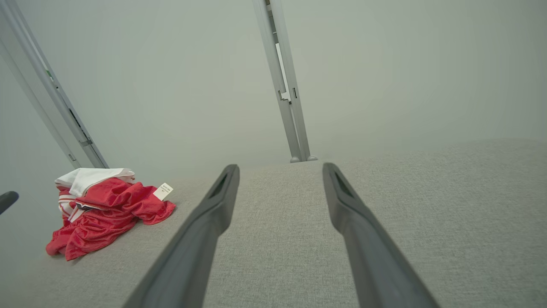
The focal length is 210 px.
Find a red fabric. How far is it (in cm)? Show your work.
Pixel: (126, 200)
Edges: (52, 237), (153, 191)
Span in the image = √((153 - 52)² + (237 - 191)²) = 111 px
Real span ≈ 21.4 cm
Depth = focal length · real span / span in the image = 210 · 21.4 / 111 = 40.5 cm
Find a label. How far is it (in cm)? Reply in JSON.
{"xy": [160, 193], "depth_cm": 43.7}
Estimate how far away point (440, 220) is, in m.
0.261
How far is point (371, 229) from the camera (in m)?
0.072
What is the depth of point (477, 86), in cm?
60.3
